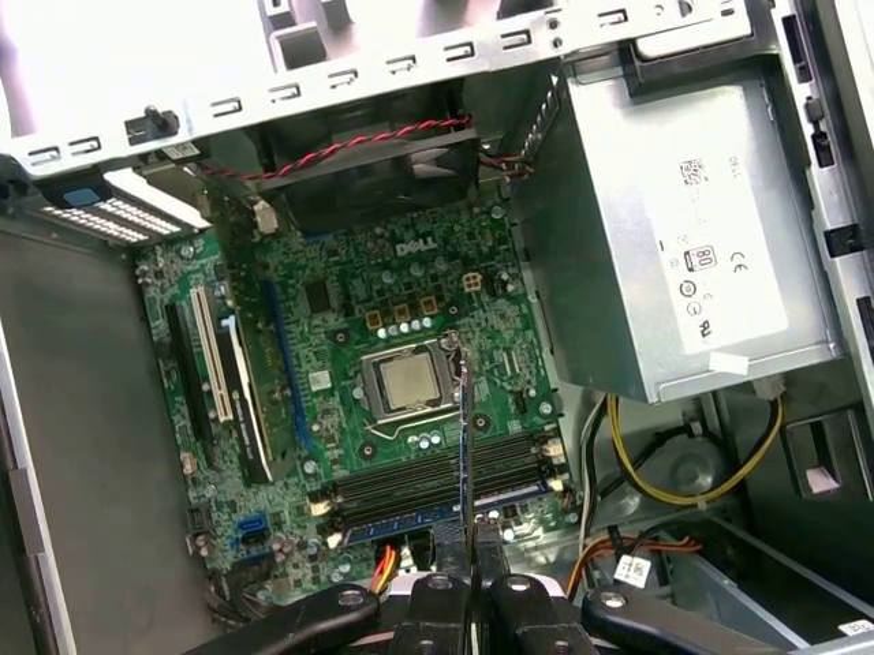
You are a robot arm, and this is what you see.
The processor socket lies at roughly 35 centimetres from the camera.
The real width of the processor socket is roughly 6 centimetres.
